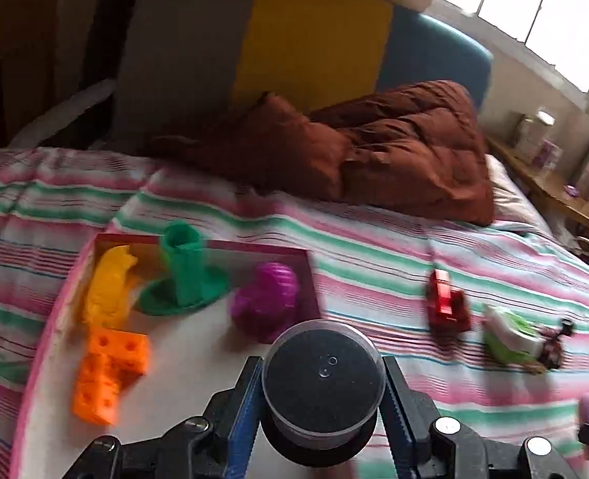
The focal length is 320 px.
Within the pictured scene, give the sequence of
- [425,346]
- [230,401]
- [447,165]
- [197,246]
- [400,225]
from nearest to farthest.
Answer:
[230,401] → [197,246] → [425,346] → [400,225] → [447,165]

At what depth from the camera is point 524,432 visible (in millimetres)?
191

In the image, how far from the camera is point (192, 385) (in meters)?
0.18

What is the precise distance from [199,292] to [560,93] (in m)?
1.71

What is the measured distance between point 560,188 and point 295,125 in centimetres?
114.9

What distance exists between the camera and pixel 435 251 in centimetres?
36.0

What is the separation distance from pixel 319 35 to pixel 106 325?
0.86 metres

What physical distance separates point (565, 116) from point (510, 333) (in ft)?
5.16

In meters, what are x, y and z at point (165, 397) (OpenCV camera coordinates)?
(-0.083, 0.095, 0.170)

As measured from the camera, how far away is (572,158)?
3.847ft

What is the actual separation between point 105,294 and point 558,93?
5.756 feet

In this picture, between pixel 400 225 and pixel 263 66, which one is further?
pixel 263 66

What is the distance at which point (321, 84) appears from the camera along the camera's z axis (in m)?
0.81

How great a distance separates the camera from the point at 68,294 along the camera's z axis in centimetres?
18.5

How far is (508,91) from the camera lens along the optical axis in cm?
104.1

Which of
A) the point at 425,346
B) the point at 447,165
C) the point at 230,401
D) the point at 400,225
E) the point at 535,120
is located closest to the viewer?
the point at 230,401

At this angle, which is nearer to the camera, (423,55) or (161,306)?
(161,306)

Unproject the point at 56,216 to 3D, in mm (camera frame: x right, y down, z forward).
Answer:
(-263, -35, 282)

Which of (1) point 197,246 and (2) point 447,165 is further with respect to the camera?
(2) point 447,165

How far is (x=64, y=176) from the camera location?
0.34 m

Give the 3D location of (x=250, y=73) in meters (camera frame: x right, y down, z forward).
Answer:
(-0.128, -0.461, 0.796)

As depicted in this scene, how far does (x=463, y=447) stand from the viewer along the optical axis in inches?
2.13

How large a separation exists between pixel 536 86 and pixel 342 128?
1.22 metres
